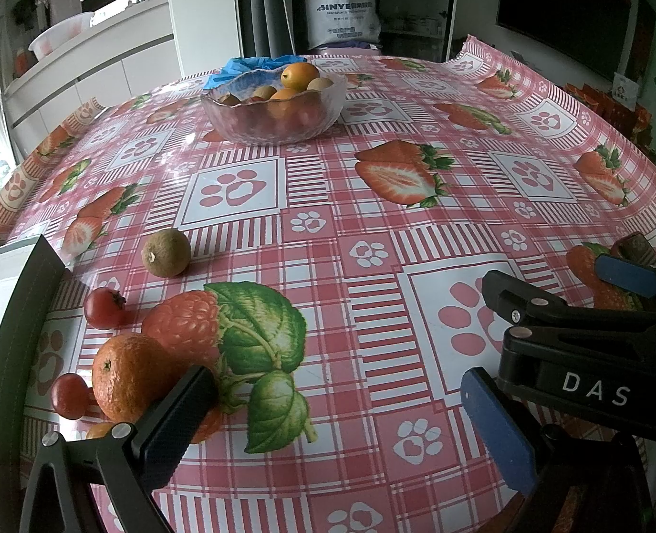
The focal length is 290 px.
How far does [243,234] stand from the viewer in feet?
0.546

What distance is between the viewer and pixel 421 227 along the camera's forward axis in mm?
166

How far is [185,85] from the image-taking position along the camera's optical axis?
0.422 meters

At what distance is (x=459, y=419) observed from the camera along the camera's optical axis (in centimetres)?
9.9

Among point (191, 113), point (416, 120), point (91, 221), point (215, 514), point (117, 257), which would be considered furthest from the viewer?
point (191, 113)

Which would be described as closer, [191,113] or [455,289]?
[455,289]

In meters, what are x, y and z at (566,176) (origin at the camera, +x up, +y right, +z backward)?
(0.098, 0.244, -0.220)

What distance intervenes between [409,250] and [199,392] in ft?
0.405

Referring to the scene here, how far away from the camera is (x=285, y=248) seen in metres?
0.158

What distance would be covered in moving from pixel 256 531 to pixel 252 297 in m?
0.106

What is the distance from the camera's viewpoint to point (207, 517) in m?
0.075

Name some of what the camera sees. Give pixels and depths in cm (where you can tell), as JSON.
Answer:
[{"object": "glass bowl", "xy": [272, 109]}, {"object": "brown-green round fruit", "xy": [166, 252], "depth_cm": 13.3}]

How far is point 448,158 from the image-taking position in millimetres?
220

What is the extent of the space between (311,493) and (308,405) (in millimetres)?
36

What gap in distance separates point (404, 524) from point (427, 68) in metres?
0.615

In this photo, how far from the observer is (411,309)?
13.3cm

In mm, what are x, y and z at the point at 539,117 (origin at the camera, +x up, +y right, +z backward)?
(217, 294, -297)

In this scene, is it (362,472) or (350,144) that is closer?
(362,472)
